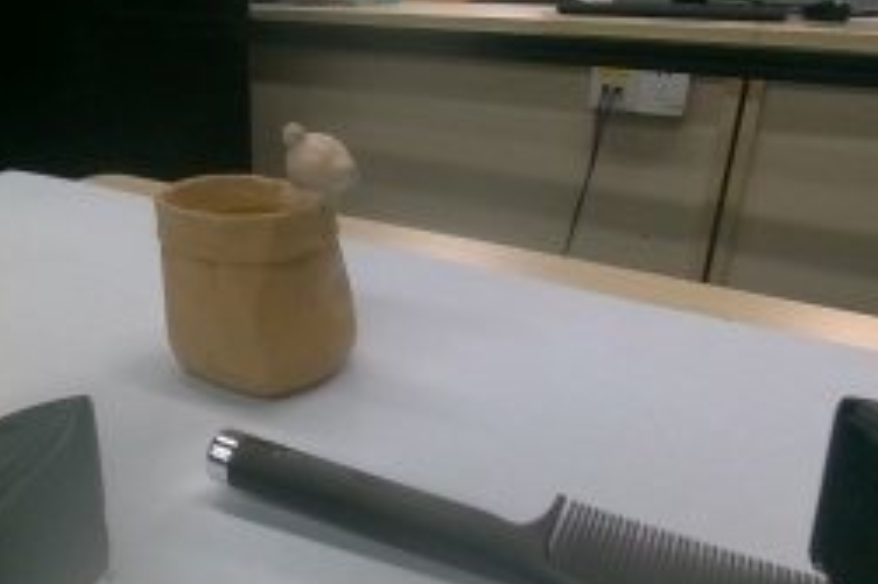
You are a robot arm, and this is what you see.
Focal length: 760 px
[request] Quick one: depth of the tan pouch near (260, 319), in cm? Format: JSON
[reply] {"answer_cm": 30.4}
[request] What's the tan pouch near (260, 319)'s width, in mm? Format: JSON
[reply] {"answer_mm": 74}
